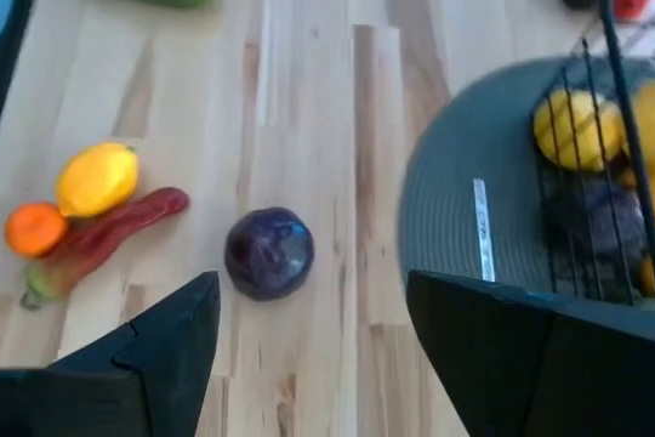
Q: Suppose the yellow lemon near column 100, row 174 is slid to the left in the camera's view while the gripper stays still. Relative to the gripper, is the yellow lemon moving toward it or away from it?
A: away from it
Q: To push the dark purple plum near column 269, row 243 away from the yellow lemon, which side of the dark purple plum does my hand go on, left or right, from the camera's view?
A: left
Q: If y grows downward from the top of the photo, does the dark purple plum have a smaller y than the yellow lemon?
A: no
